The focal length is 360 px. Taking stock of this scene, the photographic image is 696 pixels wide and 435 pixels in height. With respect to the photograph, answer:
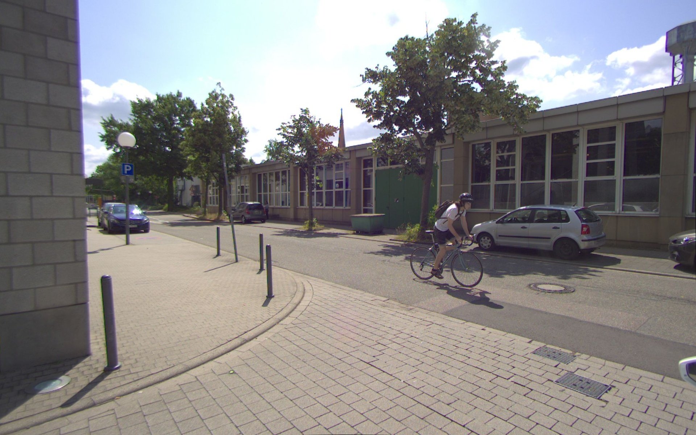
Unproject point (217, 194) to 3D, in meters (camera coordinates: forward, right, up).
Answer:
(32.59, -12.17, 2.24)

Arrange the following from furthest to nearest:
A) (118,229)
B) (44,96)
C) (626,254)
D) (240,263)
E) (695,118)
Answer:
(118,229) > (695,118) > (626,254) > (240,263) > (44,96)

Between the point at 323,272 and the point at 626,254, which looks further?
the point at 626,254

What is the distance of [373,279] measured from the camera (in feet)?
24.7

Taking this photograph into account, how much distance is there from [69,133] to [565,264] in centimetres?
1012

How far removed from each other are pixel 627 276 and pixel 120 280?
10.1 m

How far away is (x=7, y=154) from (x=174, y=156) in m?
56.4

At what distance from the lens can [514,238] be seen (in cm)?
1109

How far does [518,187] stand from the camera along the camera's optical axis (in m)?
15.2

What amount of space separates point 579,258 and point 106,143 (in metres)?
62.3

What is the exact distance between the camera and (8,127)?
121 inches

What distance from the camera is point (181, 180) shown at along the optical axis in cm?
7970

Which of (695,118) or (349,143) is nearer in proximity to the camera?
(695,118)

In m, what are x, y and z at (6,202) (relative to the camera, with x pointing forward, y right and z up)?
(3.09, -2.98, 0.15)

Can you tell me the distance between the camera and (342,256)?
34.1 ft

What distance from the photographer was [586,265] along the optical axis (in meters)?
8.88

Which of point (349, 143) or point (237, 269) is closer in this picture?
point (237, 269)

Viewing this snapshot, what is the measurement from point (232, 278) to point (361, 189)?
16471 millimetres

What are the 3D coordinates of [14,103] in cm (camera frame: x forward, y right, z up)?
(310, -292, 97)

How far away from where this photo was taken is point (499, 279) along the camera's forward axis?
7.18m

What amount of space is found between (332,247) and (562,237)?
22.4 ft

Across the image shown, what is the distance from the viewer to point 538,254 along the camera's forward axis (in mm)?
10550

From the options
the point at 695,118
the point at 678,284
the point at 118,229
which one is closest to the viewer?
the point at 678,284
